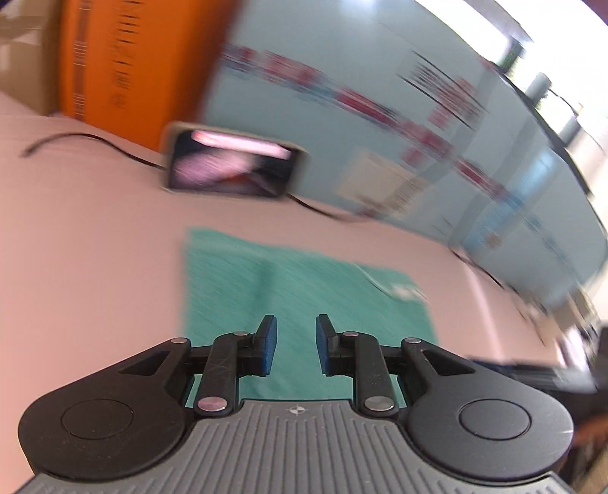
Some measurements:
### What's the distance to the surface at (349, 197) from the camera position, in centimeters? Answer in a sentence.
Along the camera's viewing axis, the surface at (349, 197) is 37.1 centimeters out.

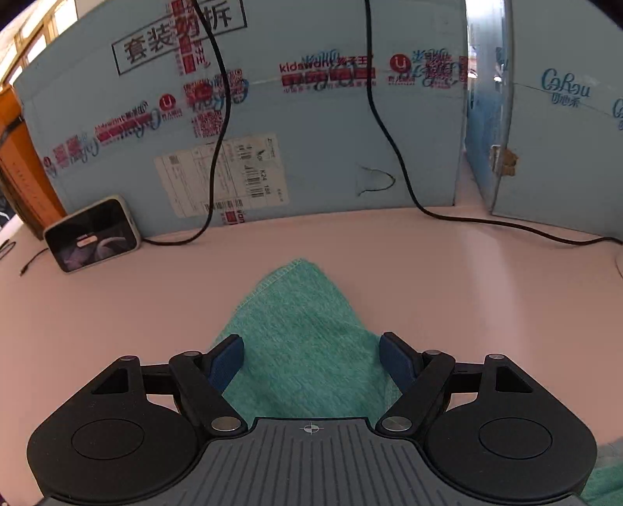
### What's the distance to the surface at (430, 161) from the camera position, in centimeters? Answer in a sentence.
Along the camera's viewing axis, the surface at (430, 161) is 23.7 centimeters out.

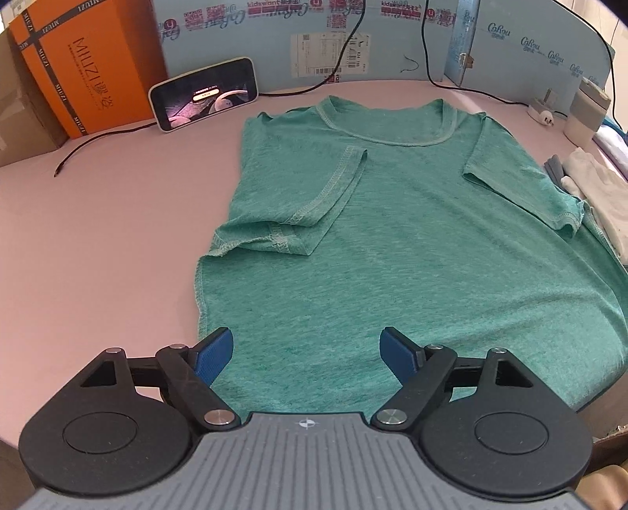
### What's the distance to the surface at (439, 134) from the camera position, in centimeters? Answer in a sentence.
Along the camera's viewing axis, the surface at (439, 134) is 33.0 centimeters out.

